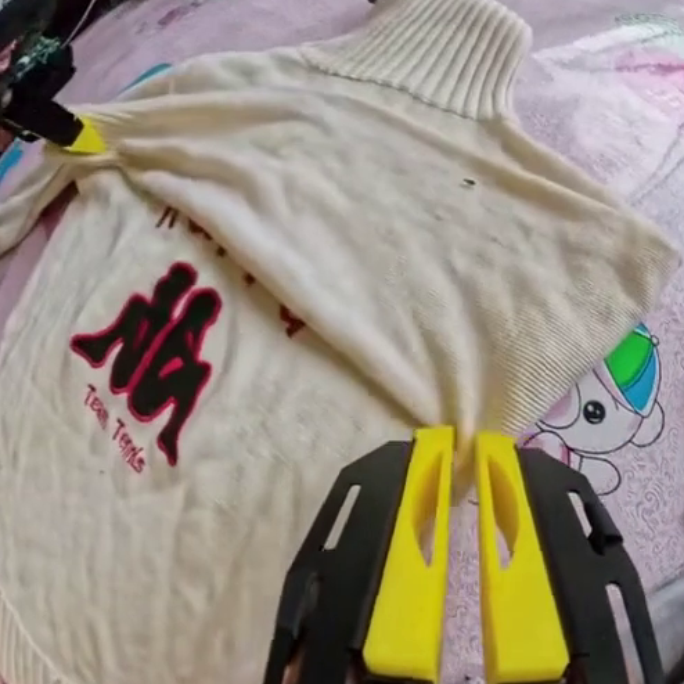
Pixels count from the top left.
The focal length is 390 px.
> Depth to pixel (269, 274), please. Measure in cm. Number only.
21.9
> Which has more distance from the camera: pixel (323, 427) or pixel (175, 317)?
pixel (175, 317)
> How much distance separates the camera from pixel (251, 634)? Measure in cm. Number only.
18.0
